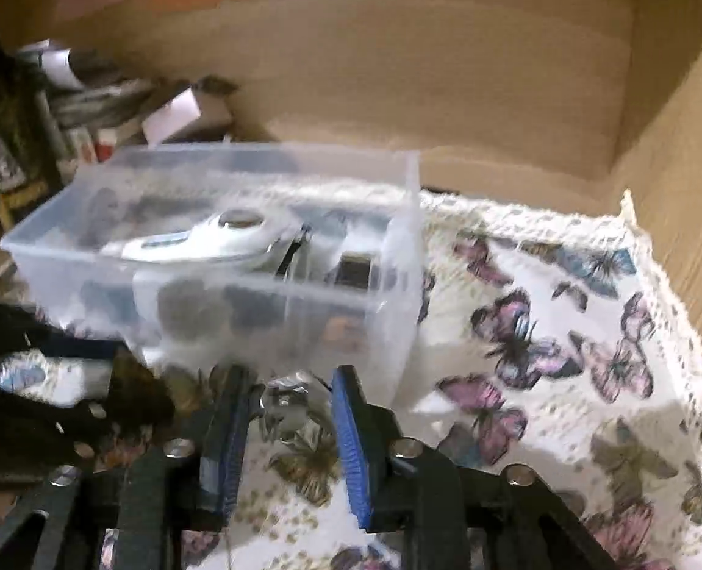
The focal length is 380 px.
Input: Could you tell me how far apart pixel x=193, y=105 and pixel x=19, y=67 really are (cm)? Just the number.
Output: 20.3
Input: How far off is pixel x=351, y=296 from pixel x=74, y=39 (cm)? Just the number.
Output: 52.2
Input: Estimate, in the real 3D scene, the distance from pixel x=185, y=318 to pixel x=19, y=178. Use cm. Just the number.
Output: 28.7
